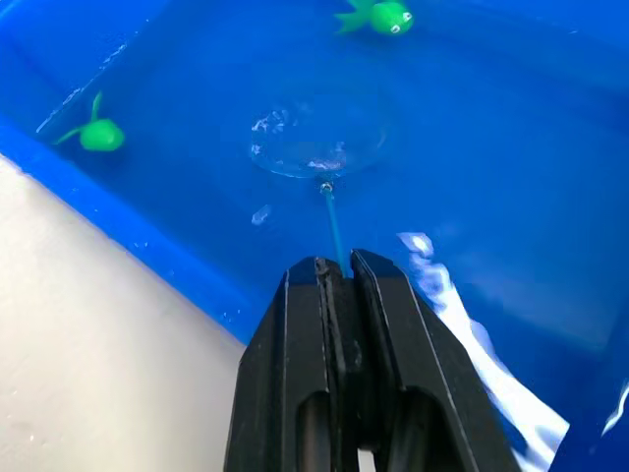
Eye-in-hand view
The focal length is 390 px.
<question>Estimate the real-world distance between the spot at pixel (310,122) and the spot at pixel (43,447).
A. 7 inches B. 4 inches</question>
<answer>A. 7 inches</answer>
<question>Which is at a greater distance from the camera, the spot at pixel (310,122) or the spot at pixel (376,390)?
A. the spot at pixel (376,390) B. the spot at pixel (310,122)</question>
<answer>B. the spot at pixel (310,122)</answer>
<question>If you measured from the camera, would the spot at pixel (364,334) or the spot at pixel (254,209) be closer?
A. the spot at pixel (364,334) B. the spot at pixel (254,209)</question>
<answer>A. the spot at pixel (364,334)</answer>
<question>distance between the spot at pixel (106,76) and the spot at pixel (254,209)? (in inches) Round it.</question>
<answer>4 inches.</answer>
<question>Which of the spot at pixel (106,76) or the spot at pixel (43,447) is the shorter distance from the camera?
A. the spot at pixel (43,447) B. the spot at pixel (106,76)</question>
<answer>A. the spot at pixel (43,447)</answer>
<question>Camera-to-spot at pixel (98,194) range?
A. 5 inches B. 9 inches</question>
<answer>A. 5 inches</answer>
